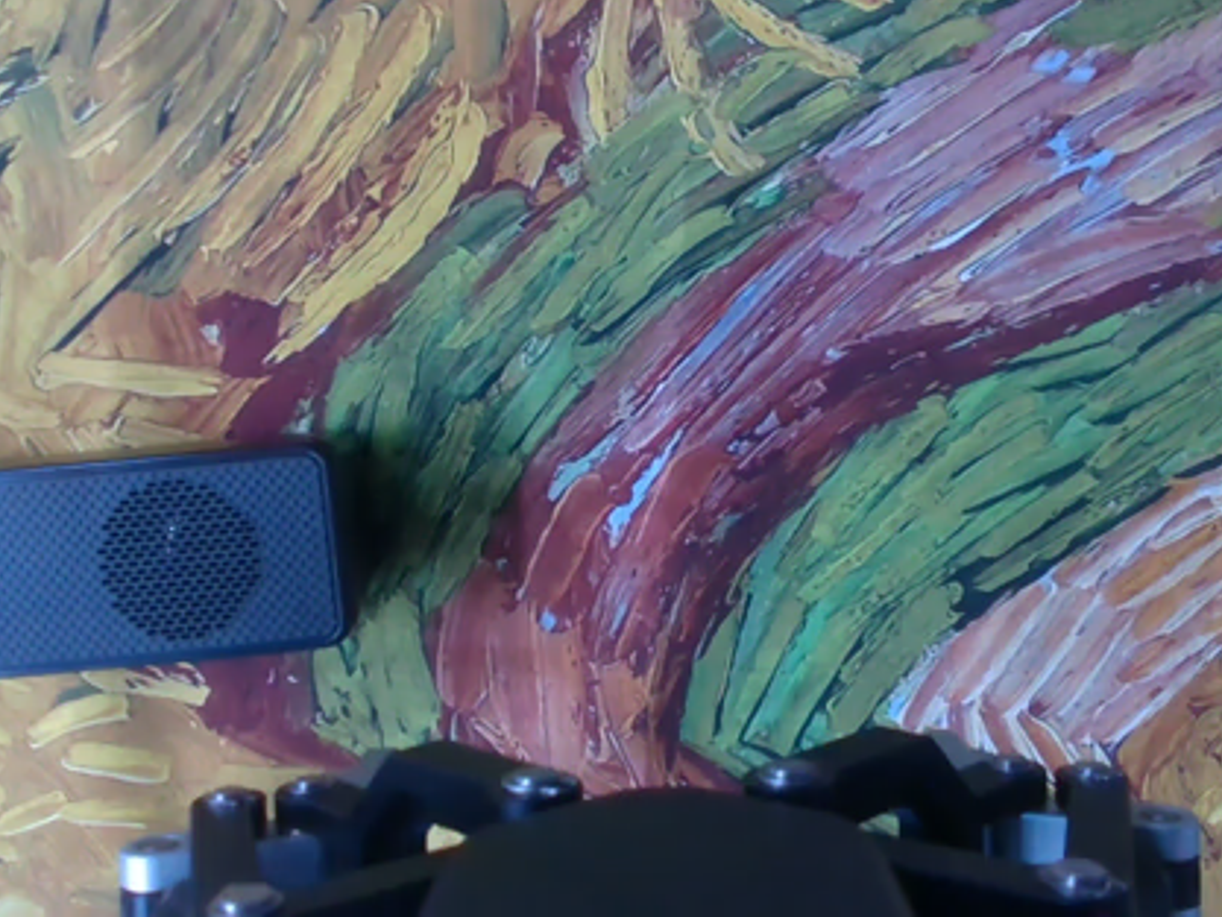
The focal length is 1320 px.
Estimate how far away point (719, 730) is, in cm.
42.8
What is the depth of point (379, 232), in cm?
42.6
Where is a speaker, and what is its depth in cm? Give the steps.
Pixel: (153, 561)
Edge pixels: (27, 468), (45, 672)
Span in pixels = sqrt((45 - 27)**2 + (672 - 468)**2) = 205 px
True span ~ 5.8 cm
Depth = focal length * true span / span in pixels = 1320 * 5.8 / 205 = 37.3 cm
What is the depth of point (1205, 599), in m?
0.433
